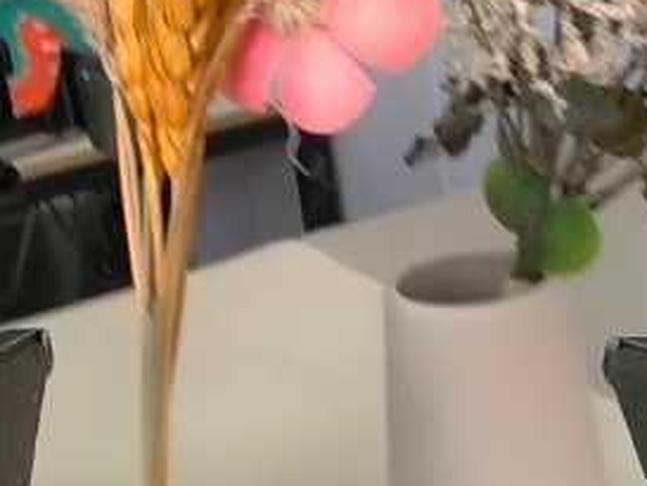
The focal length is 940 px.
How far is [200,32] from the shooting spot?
0.17 metres

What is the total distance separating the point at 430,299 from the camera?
1.046 ft

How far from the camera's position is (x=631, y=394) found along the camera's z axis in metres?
0.10

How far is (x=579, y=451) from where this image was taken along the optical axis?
292mm

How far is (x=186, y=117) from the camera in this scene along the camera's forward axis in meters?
0.18

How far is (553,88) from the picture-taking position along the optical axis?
26.4 centimetres

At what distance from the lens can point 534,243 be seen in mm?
288

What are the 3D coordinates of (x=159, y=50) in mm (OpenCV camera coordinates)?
(-31, -36, 174)

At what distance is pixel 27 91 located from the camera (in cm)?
28.3

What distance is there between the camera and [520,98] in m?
0.27

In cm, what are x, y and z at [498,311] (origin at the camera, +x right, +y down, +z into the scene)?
(5.1, 2.0, 27.7)
